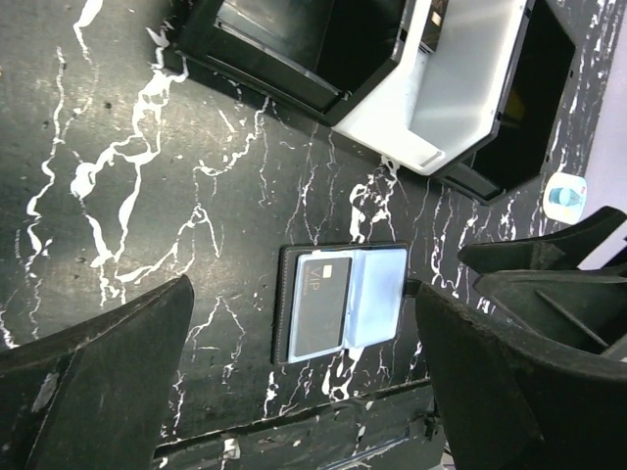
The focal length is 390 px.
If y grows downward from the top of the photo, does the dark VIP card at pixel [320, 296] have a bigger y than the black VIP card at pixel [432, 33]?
yes
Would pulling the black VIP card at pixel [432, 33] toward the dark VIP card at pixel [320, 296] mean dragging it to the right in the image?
no
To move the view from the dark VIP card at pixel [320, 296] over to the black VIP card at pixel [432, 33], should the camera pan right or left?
right
